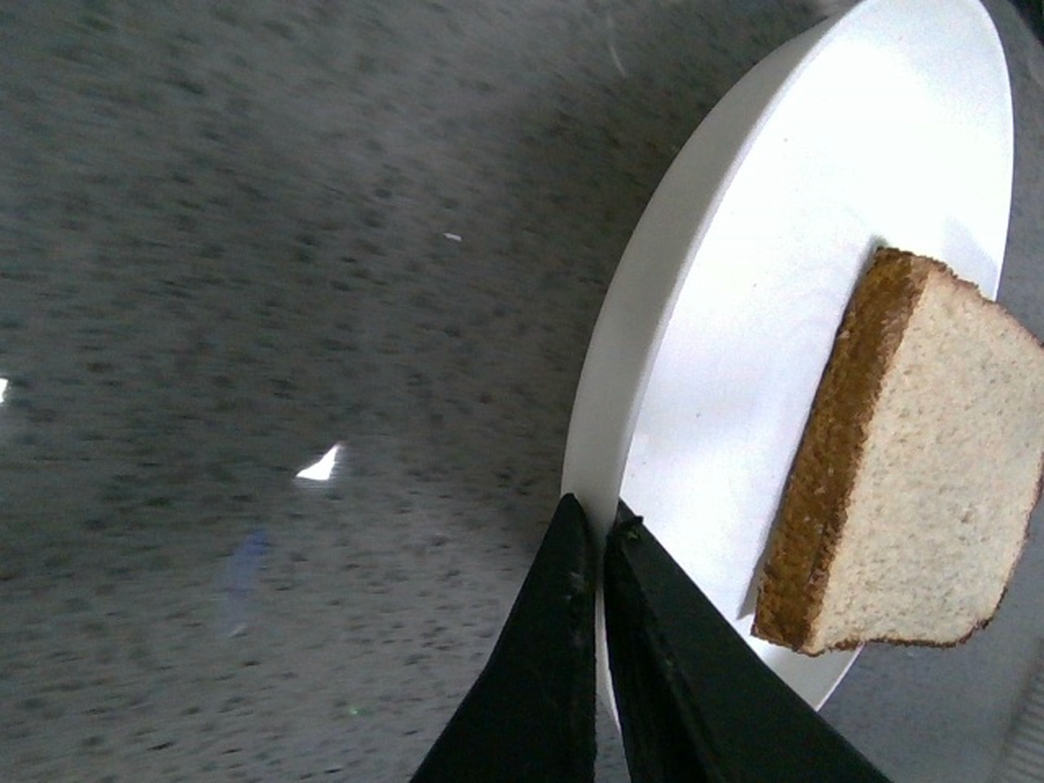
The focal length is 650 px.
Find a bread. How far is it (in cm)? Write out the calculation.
Pixel: (915, 472)
Edge pixels: (862, 641), (978, 292)
Size in the image = sqrt((978 - 862)^2 + (641 - 292)^2) = 368 px
Physical size ≈ 9.7 cm
Depth = focal length * physical size / size in the image = 650 * 9.7 / 368 = 17.1 cm
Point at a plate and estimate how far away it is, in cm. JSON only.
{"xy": [733, 328], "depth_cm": 14.5}
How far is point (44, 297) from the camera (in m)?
0.098
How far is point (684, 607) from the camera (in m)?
0.075
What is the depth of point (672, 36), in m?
0.153
